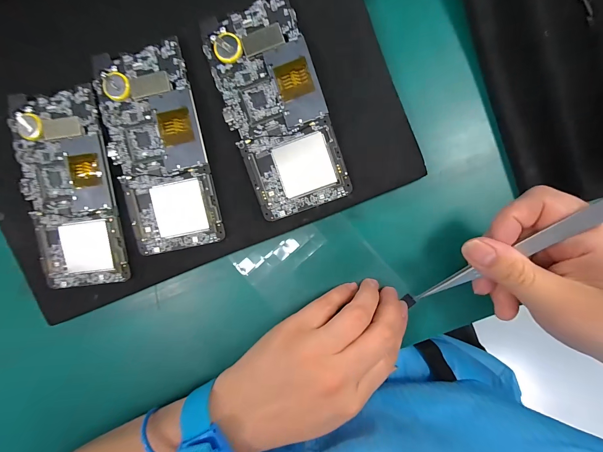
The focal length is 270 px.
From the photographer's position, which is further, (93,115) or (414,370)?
(414,370)

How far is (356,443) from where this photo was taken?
18.5 centimetres

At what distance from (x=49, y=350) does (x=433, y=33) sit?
1.059 metres

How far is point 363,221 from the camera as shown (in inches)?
9.05

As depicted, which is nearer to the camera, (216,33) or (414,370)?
(216,33)

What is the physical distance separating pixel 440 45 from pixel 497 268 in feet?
0.592

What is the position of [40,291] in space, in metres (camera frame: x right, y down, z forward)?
(-0.219, 0.055, 0.228)

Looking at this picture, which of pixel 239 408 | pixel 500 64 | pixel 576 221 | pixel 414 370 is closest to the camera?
pixel 576 221

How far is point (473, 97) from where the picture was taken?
21.6cm

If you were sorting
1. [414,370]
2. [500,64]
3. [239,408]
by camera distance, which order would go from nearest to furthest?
[239,408] < [500,64] < [414,370]

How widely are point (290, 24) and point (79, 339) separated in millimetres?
1008

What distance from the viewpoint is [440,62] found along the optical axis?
0.720 feet

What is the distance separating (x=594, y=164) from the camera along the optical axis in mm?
176

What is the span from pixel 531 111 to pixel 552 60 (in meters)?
0.032

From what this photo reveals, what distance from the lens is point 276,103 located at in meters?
0.204

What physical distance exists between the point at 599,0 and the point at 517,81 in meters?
0.051

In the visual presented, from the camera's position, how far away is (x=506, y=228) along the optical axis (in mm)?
161

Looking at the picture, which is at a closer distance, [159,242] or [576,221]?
[576,221]

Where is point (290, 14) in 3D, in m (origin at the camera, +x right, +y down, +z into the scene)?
(-0.008, -0.153, 0.196)

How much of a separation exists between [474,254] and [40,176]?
0.318 meters

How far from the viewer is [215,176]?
0.216 metres

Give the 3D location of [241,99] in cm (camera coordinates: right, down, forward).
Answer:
(-4.5, -9.5, 20.4)

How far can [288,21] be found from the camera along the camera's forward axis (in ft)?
0.642
